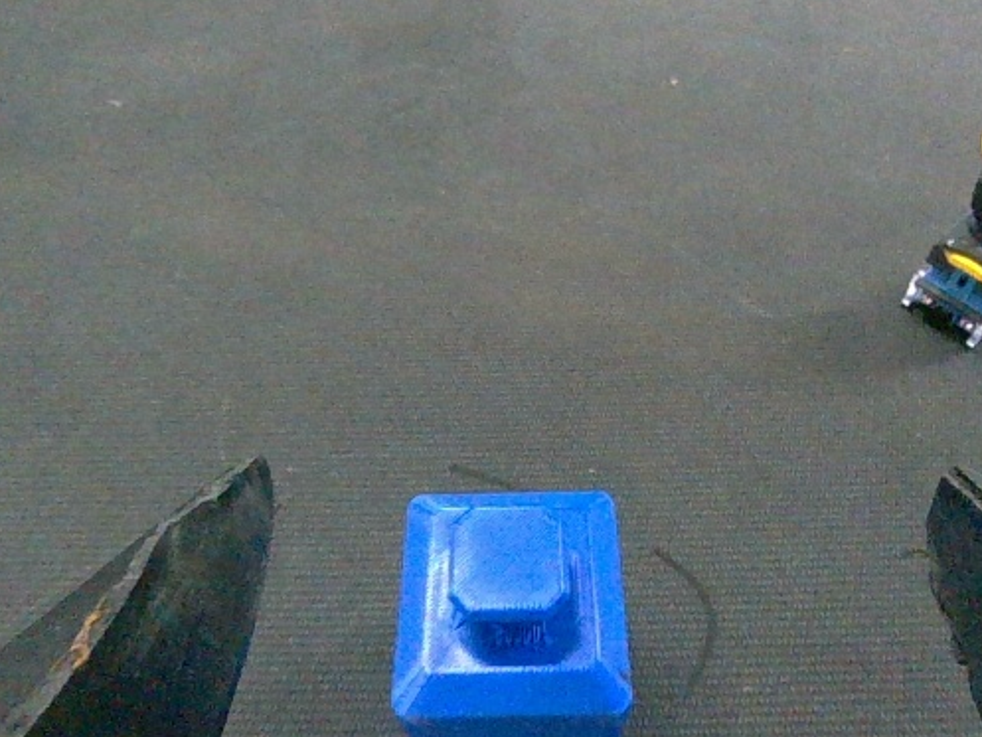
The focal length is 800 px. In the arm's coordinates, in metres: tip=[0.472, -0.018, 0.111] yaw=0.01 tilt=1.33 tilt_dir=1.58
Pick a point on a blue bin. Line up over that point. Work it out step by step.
Blue bin: at (510, 684)
Where the gripper would land: (588, 689)
Error right in the picture ≈ -0.014 m
Error up in the picture ≈ 0.001 m
Picture right, in the arm's axes = (cos(yaw), sin(yaw)) = (cos(0.01), sin(0.01)) = (1.000, 0.010)
Picture up, in the arm's axes = (-sin(yaw), cos(yaw)) = (-0.010, 1.000)
Move = error right × picture right + error up × picture up = -0.014 × (1.000, 0.010) + 0.001 × (-0.010, 1.000) = (-0.014, 0.001) m
New position = tip + move = (0.472, -0.018) + (-0.014, 0.001) = (0.458, -0.017) m
Distance to move = √((-0.014)² + 0.001²) = 0.014 m
Lined up already (within 0.02 m)? 0.014 < 0.02, so yes
